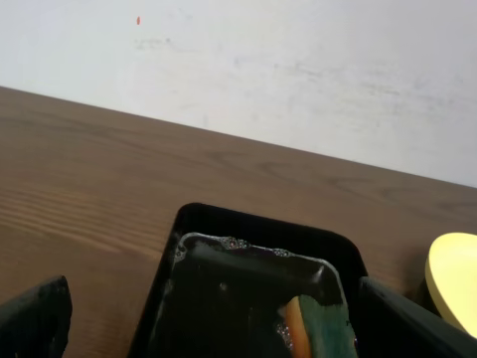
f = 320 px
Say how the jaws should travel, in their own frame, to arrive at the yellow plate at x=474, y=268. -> right by 29.7cm / down by 17.6cm / forward by 20.9cm
